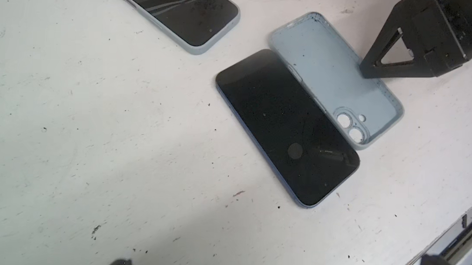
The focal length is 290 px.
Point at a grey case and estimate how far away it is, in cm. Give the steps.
Pixel: (311, 47)
Opposite edges: (290, 22), (383, 132)
Apparent size = √((383 − 290)² + (132 − 22)²) = 144 px
Actual size ≈ 15.2 cm
Depth = focal length × actual size / apparent size = 290 × 15.2 / 144 = 30.6 cm
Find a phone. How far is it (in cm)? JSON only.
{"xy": [192, 12], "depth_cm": 31.0}
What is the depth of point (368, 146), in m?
0.283
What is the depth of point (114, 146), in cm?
24.9
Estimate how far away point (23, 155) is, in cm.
23.6
